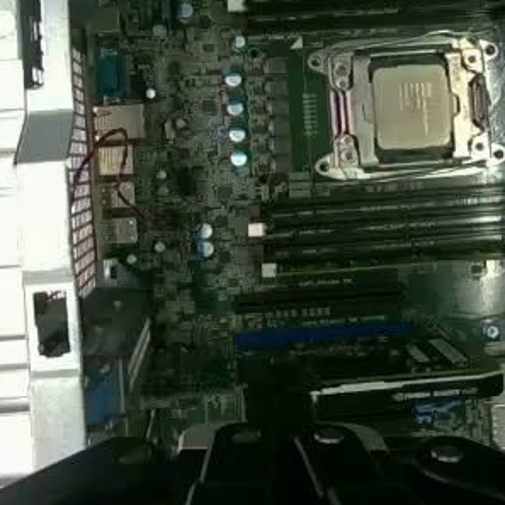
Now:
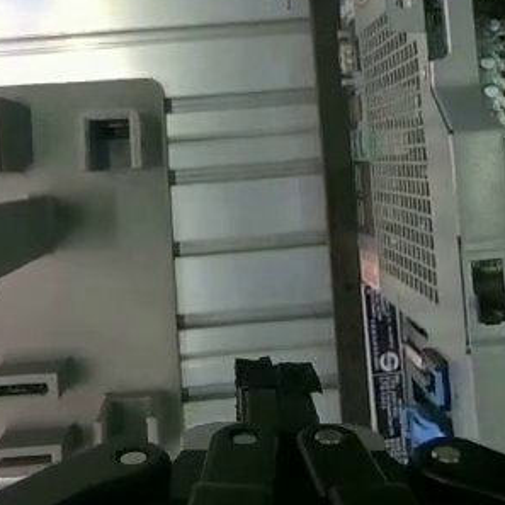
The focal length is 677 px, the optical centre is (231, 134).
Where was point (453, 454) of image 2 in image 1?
on the gripper
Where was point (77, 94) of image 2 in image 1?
out of view
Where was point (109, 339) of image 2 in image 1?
out of view
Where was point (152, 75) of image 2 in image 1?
out of view
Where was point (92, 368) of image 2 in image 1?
out of view
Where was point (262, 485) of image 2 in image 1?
on the gripper
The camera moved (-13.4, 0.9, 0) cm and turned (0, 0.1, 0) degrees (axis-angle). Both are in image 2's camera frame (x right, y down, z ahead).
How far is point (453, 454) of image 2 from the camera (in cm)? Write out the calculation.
In image 1: it moves with the camera, so can't triangulate
Depth ~ 11.4 cm
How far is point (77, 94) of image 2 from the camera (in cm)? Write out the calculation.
In image 1: out of view, so can't triangulate
Depth ~ 36.6 cm
